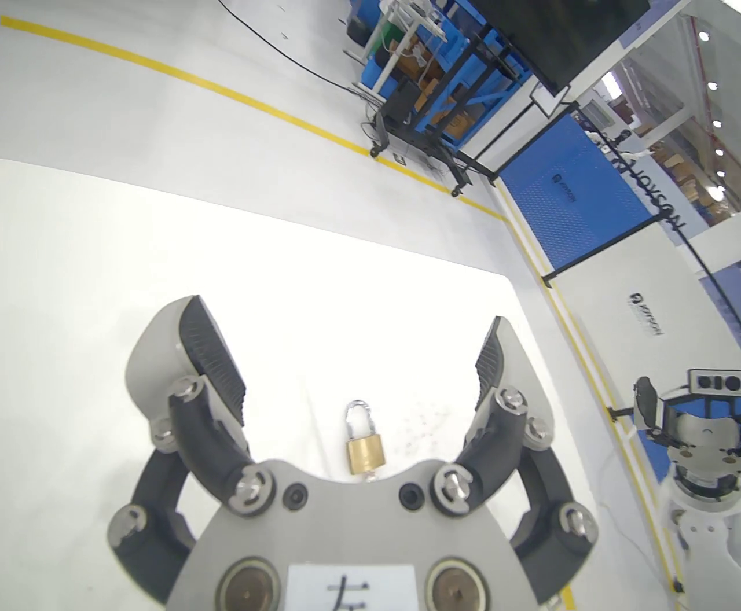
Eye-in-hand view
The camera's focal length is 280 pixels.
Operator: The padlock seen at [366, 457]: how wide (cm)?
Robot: About 3.3 cm.
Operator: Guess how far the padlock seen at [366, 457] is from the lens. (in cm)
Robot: Maybe 29.7 cm.
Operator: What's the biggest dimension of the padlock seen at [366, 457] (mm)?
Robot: Somewhere around 80 mm.
